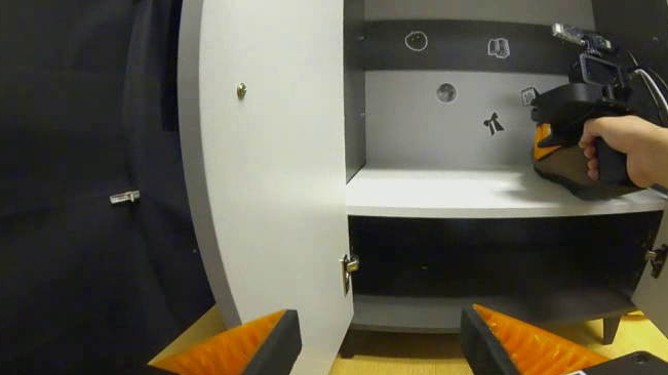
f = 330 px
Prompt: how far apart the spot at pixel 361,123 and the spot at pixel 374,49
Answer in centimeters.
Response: About 17.8 centimetres.

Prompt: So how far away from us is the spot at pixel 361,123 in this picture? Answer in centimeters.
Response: About 57.4 centimetres.

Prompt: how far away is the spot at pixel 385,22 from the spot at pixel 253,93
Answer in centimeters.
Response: About 51.0 centimetres.

